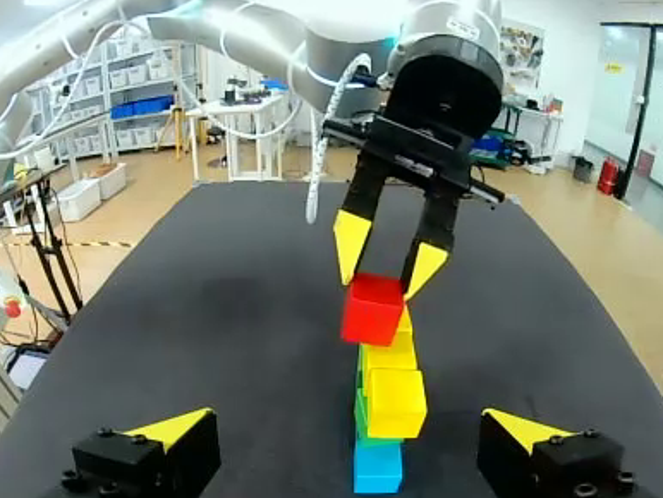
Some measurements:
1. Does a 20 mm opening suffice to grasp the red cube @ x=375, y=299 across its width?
nope
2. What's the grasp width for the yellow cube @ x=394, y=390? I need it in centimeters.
3.1 cm
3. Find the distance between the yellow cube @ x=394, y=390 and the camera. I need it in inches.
7.7 in
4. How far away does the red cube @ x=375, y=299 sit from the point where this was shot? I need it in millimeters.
201 mm
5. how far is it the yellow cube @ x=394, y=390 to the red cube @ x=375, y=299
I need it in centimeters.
5.2 cm
